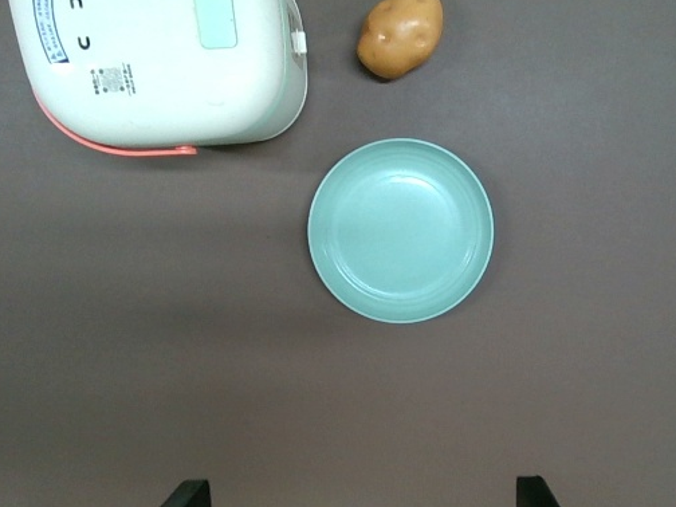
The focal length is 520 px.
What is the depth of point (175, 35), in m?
0.354
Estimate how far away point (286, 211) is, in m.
0.568
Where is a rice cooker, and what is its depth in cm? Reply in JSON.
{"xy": [156, 62], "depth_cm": 35.9}
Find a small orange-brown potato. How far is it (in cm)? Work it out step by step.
Location: (403, 28)
Opposite edges: (360, 58), (441, 8)
Span in pixels = √((441 − 360)² + (58 − 8)²) = 95 px
True span ≈ 8.8 cm
Distance = focal length × true span ÷ span in pixels = 520 × 8.8 ÷ 95 = 48.2 cm
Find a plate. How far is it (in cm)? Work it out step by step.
Location: (400, 230)
Opposite edges: (307, 230), (492, 230)
Span in pixels = 492 − 307 = 185 px
True span ≈ 19.9 cm
Distance = focal length × true span ÷ span in pixels = 520 × 19.9 ÷ 185 = 55.9 cm
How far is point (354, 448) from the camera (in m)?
0.639
